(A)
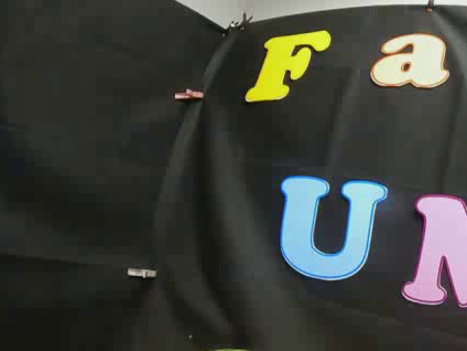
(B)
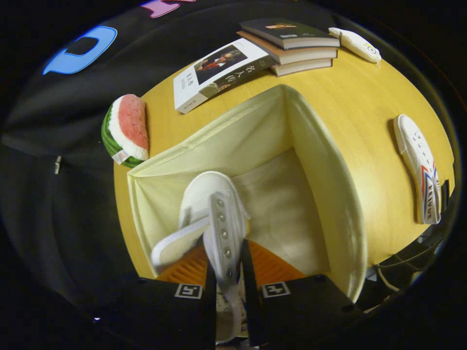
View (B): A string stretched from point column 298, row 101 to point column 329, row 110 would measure 220 millimetres.
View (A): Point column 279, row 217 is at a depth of 1098 millimetres.
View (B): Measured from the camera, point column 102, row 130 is 336 millimetres away.
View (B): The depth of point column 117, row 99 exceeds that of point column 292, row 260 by 116 millimetres.
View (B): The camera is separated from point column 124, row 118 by 337 millimetres.
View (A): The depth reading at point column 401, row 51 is 1002 millimetres.
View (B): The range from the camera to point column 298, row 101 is 98 millimetres.
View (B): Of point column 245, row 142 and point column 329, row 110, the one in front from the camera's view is point column 245, row 142.
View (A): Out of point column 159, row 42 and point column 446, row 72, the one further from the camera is point column 159, row 42.
